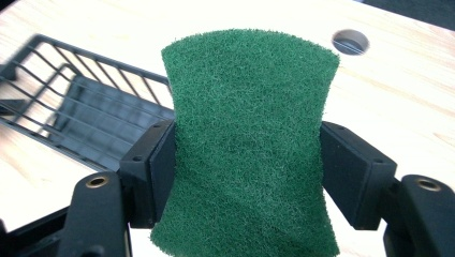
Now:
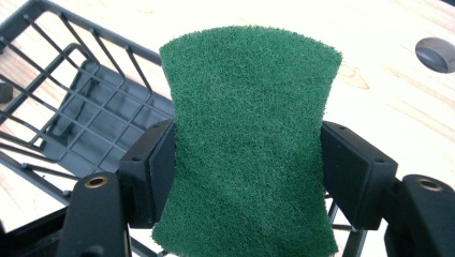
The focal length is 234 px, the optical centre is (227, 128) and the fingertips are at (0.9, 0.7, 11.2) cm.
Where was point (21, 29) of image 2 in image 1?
[26, 55]
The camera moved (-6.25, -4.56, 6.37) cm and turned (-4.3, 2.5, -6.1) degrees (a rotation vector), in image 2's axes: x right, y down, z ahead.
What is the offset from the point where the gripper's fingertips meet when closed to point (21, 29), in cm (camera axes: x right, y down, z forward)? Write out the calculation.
Match in image 1: (26, 55)
Lens distortion: small
With the camera's turn undone = (26, 55) rotated by (4.3, -2.5, 6.1) degrees = (11, 9)
Shift in y = 9 - 29 = -20 px
Pixels from centre = 9 - 128 = -119 px
Depth = (focal length · move down - pixels from centre · move ahead) / shift = (234 · (-4.56) - (-119) · 6.37) / (-20) = (-1067.04 - (-758.03)) / (-20) = -309.01 / (-20) = 15.5 cm
Right of the camera = (x - centre x) · depth / focal length = (21 - 227) · 15.5 / 234 = -13.6 cm
Down from the camera = (y - centre y) · depth / focal length = (29 - 128) · 15.5 / 234 = -6.6 cm
From the fingertips = (right, down, depth) - fingertips = (-13.6, -6.6, 15.5) - (0.9, 0.7, 11.2) = (-14.5, -7.3, 4.3) cm
Between the fingers? no
